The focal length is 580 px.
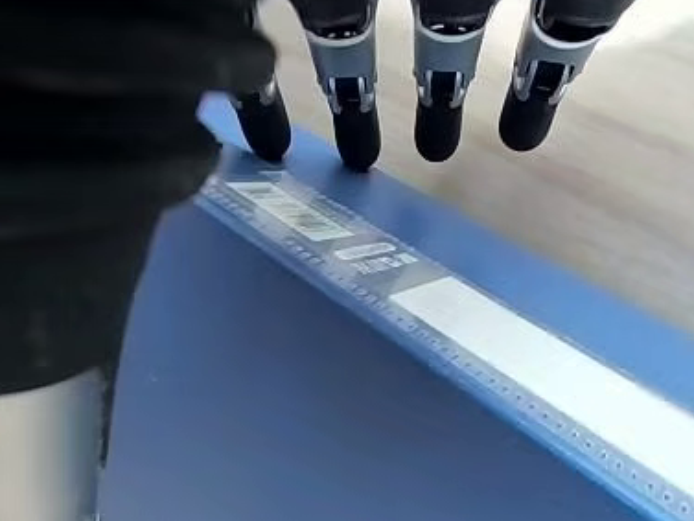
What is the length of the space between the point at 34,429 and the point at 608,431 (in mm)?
95

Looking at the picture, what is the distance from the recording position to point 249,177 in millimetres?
163

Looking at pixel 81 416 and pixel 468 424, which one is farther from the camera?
pixel 468 424

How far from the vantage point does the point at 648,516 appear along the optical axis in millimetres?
94

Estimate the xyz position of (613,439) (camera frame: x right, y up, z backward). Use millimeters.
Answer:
(48, -32, -107)

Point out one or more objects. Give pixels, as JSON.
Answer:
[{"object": "blue folder", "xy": [486, 453]}]

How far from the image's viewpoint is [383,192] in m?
0.199

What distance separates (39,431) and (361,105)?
0.433ft

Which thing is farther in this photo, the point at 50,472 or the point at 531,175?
the point at 531,175

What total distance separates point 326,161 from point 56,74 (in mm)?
161

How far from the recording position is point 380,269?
13.4cm

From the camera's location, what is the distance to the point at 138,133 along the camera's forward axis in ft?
0.167

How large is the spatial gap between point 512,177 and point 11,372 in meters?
0.202

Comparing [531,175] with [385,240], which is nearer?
[385,240]

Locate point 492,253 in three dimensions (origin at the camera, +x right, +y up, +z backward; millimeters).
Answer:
(46, 2, -188)

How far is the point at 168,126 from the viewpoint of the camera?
5.4 cm

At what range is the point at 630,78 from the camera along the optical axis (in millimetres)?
198

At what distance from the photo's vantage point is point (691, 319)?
0.677ft
